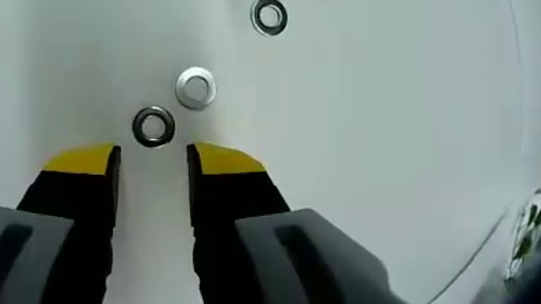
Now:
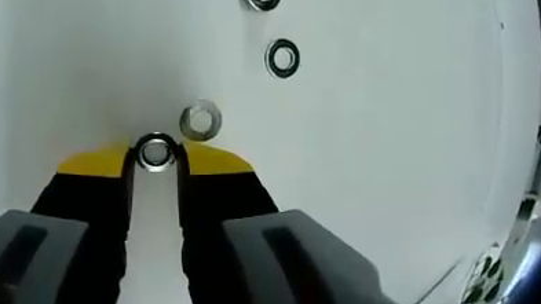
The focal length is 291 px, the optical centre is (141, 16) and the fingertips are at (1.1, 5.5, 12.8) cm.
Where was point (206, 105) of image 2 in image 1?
[198, 72]
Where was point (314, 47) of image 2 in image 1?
[299, 1]
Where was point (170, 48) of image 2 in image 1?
[155, 23]
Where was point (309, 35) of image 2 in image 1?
out of view
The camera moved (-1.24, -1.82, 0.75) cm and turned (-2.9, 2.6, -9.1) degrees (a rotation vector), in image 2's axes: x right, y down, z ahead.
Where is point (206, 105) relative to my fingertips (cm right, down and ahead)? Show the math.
Match in image 1: (198, 72)
Lens distortion: small
Without the rotation = (198, 72) rotated by (2.9, -2.6, 9.1) degrees = (176, 64)
Parallax in y = 64 - 105 = -41 px
Pixels from centre = 64 - 16 = 48 px
Depth = (focal length · move down - pixels from centre · move ahead) / parallax = (291 · (-1.82) - 48 · 0.75) / (-41) = (-529.62 - 36) / (-41) = -565.62 / (-41) = 13.8 cm
Right of the camera ≈ 3.2 cm
Down from the camera ≈ 4.5 cm
From the fingertips = (right, down, depth) - fingertips = (3.2, 4.5, 13.8) - (1.1, 5.5, 12.8) = (2.1, -1.0, 1.0) cm
Between the fingers? maybe
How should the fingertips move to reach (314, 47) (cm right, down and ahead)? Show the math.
Match in image 1: (299, 1)
Lens distortion: too large to triangulate
Estimated depth ≈ 13.5 cm
Right of the camera ≈ 9.2 cm
Down from the camera ≈ 1.6 cm
From the fingertips = (right, down, depth) - fingertips = (9.2, 1.6, 13.5) - (1.1, 5.5, 12.8) = (8.1, -3.9, 0.7) cm
Between the fingers? no
